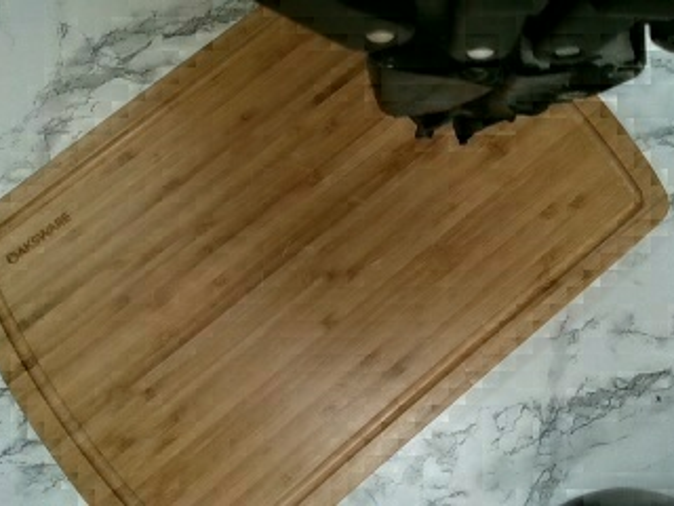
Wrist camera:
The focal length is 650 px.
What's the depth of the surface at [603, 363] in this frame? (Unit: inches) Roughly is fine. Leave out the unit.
17
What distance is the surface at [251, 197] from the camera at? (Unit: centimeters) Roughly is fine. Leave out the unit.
44
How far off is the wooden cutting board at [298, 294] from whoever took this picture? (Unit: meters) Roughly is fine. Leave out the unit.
0.42
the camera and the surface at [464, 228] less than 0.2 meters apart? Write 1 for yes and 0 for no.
0
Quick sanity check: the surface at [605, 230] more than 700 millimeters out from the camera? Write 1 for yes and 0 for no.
0
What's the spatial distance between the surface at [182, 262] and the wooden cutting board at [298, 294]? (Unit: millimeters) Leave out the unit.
81
